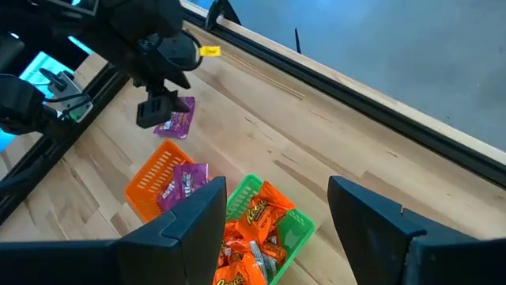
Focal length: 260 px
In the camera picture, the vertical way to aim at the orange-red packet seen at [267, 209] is down.
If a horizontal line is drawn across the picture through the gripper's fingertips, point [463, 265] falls below it.
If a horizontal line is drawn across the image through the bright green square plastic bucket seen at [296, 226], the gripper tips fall above it.
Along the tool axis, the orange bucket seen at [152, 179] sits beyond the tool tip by 28.8 centimeters.
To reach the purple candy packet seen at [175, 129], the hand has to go left.
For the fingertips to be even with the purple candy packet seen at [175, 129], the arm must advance 36.7 centimeters.
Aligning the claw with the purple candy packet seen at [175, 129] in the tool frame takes 17.0 centimeters to the left and 8.9 centimeters down.
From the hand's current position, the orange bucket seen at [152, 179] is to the left.
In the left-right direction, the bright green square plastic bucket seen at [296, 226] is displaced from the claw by 3.8 centimeters to the right.
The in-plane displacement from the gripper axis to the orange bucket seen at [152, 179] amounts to 19.2 centimeters to the left and 15.2 centimeters down.
